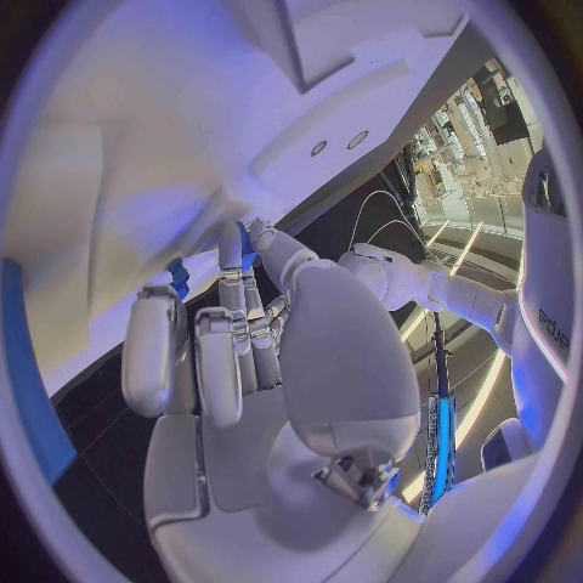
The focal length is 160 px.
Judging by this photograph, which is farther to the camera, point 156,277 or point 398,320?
point 398,320

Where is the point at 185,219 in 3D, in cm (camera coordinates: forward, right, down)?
(8.3, -6.0, -3.4)

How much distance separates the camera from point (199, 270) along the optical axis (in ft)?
0.60

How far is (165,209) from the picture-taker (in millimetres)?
64

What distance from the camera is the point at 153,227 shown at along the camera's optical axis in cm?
6.6

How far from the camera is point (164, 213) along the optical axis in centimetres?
6.5

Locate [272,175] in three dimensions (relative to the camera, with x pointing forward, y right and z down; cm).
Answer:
(9.5, -0.8, -5.9)

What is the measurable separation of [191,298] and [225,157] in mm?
271

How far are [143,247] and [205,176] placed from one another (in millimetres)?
47

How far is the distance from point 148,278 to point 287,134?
0.12 meters

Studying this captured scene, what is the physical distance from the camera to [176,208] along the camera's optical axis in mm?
70

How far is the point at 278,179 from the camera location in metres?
0.10

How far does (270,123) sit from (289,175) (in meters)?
0.05

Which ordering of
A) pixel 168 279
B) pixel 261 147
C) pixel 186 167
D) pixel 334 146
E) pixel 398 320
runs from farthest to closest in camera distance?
1. pixel 398 320
2. pixel 168 279
3. pixel 334 146
4. pixel 261 147
5. pixel 186 167

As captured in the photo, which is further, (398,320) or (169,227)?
(398,320)

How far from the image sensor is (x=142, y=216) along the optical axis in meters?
0.06

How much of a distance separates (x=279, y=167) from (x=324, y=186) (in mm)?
168

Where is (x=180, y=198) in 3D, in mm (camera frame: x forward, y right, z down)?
(66, -52, -37)

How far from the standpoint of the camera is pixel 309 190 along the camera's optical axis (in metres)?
0.18

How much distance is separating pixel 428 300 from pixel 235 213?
18.87 inches

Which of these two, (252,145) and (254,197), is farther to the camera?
(254,197)

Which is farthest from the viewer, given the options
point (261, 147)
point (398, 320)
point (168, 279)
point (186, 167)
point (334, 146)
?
point (398, 320)

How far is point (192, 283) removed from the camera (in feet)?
0.68
